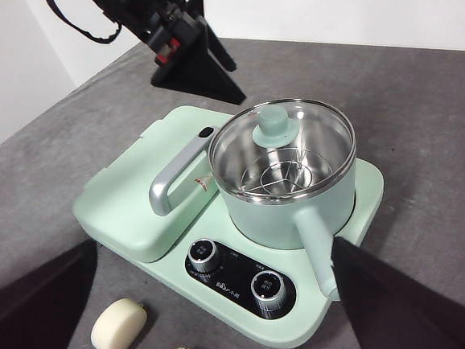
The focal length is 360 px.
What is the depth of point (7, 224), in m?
0.638
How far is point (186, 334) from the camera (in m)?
0.418
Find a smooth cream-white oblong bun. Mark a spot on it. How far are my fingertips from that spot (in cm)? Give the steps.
Where the fingertips would meet: at (216, 250), depth ≈ 12.3 cm
Smooth cream-white oblong bun: at (117, 326), depth ≈ 40.6 cm
Ahead = object depth - fingertip depth = 40.6 - 12.3 = 28.3 cm
Right of the fingertips ≈ -10.9 cm
Down from the fingertips ≈ 15.3 cm
Distance = sqrt(ahead^2 + right^2 + down^2) = sqrt(28.3^2 + (-10.9)^2 + 15.3^2) = 34.0 cm
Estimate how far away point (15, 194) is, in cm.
69.6
